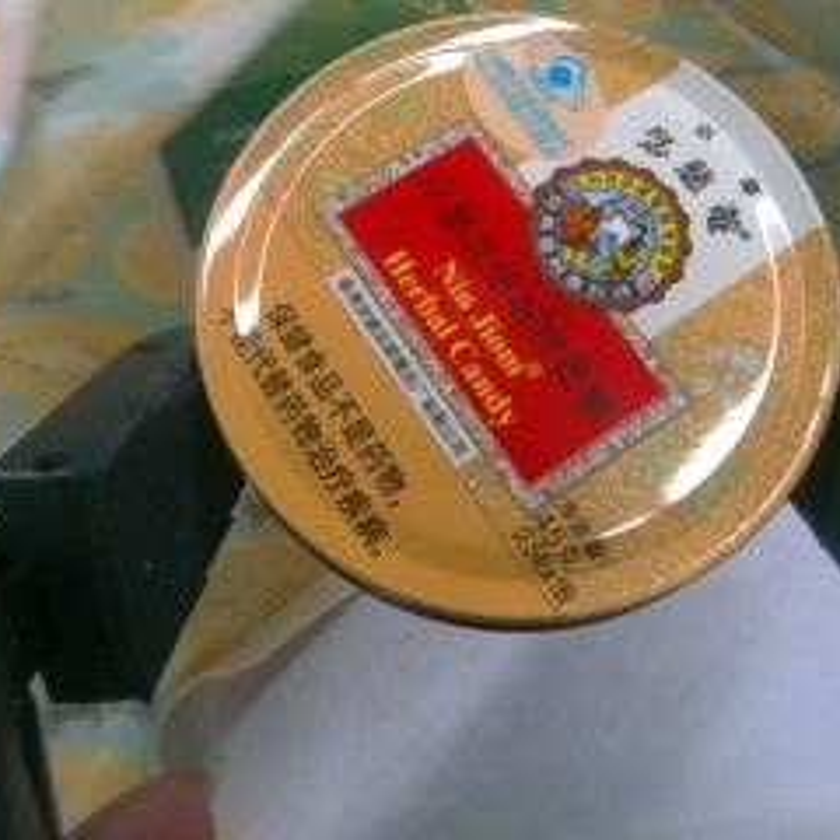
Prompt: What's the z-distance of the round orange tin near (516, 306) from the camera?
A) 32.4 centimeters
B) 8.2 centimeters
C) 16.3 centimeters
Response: B)

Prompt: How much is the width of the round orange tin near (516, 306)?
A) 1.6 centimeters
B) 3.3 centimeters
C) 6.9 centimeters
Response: C)

